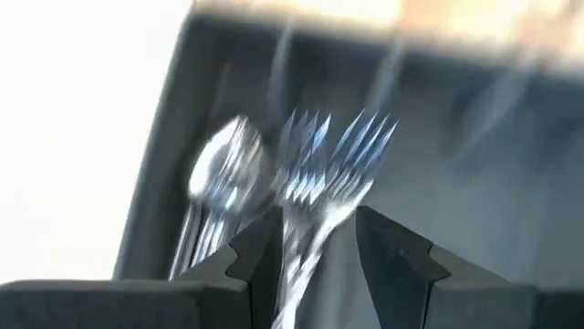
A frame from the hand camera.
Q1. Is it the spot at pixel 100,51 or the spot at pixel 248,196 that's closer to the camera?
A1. spot at pixel 248,196

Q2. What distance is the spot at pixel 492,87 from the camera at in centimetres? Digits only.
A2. 19.1

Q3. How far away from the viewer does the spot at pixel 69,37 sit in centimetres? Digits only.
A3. 22.4

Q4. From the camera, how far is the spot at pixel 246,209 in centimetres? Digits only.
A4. 18.9

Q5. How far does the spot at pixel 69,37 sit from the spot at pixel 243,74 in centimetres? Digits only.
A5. 14.5

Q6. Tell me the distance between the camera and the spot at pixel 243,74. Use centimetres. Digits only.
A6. 19.8

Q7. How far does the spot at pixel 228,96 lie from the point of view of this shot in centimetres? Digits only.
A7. 19.8

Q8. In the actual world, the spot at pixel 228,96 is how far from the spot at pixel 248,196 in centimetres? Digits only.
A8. 6.9

